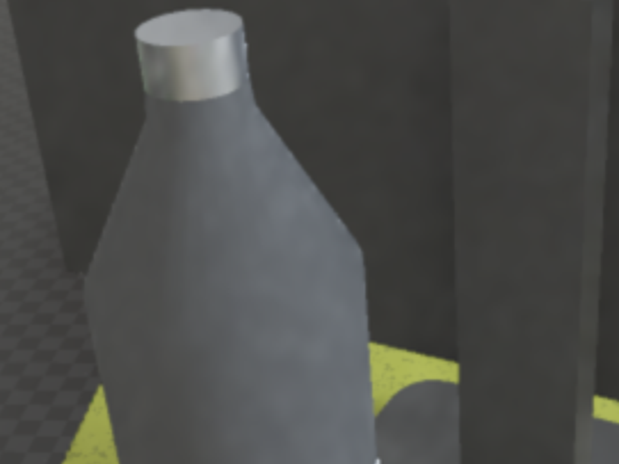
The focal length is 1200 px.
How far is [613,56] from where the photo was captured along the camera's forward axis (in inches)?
18.16

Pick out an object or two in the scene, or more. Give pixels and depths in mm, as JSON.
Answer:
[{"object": "bottle", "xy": [247, 451], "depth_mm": 355}]

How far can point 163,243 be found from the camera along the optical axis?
340 millimetres

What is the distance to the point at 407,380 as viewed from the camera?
2.338 feet

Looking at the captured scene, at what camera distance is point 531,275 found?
492 mm

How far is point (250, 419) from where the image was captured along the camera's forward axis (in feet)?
1.147

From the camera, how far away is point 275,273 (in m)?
0.341

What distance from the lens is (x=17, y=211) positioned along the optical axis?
277.7cm

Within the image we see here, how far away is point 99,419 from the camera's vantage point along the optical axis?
0.704 m
